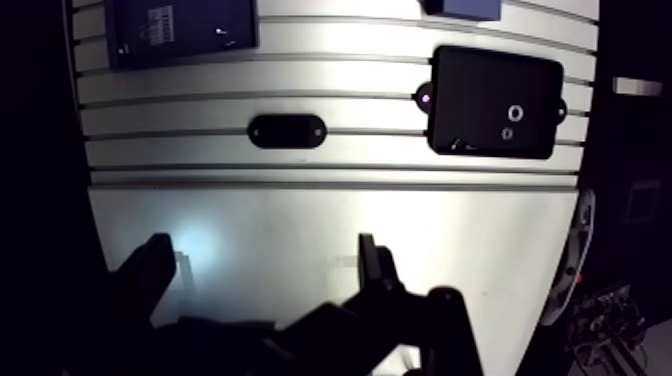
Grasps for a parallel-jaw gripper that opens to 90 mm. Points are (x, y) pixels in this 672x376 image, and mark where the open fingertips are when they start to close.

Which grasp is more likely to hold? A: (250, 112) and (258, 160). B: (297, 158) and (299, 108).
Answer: B

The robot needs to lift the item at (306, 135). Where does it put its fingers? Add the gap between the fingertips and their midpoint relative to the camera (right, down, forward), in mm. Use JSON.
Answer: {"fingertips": [[293, 109], [294, 156]], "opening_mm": 65, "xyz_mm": [-50, -86, 505]}

